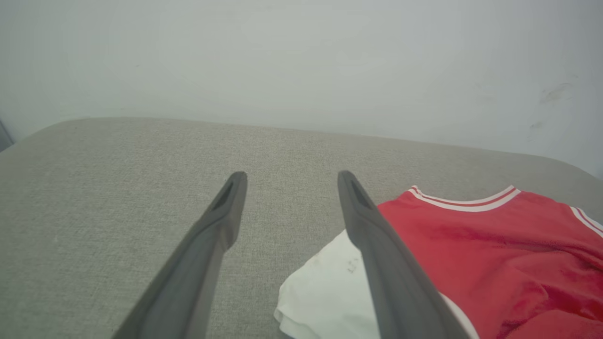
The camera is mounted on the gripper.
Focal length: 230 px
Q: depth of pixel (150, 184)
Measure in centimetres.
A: The depth is 25.6 cm.
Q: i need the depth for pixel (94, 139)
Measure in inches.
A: About 12.8 in from the camera.
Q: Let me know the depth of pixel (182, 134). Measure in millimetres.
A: The camera is 364 mm from pixel (182, 134).
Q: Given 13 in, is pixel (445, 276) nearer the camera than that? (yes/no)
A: Yes
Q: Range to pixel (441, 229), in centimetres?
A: About 22.9 cm from the camera.
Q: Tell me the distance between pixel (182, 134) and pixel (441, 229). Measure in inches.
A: Estimated: 14.7 in.
